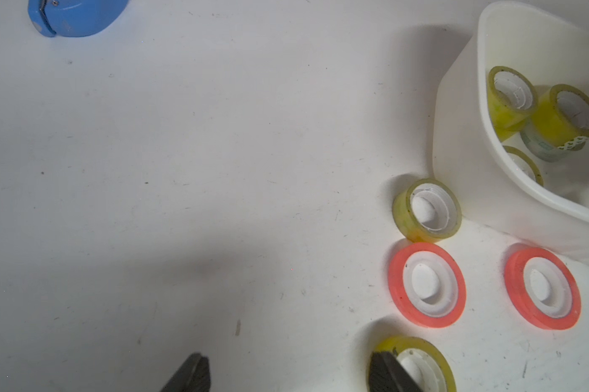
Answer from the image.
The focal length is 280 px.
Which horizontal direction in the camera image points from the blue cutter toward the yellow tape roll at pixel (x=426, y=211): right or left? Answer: Right
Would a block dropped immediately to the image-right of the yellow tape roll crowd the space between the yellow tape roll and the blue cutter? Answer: No
